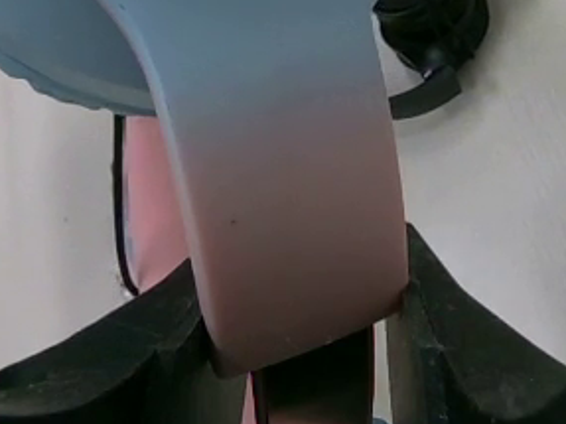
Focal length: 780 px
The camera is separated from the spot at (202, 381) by 10 cm.
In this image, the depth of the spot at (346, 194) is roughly 10 cm.
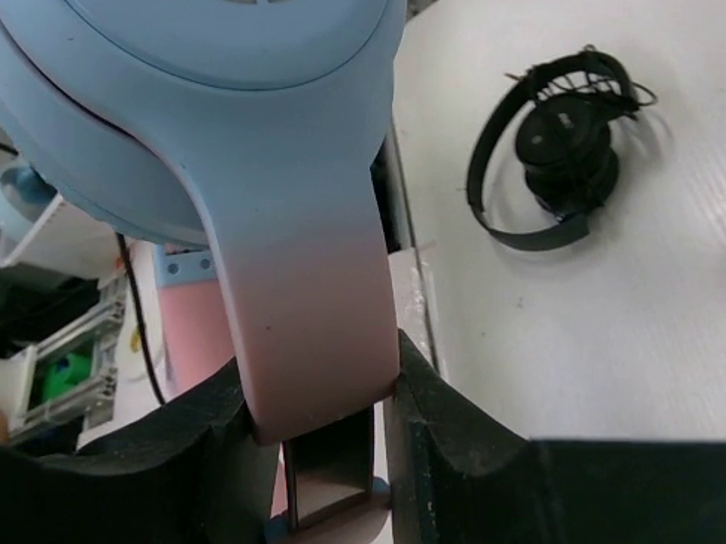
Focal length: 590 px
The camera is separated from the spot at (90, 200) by 10 cm.
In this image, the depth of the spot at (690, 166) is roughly 42 cm.
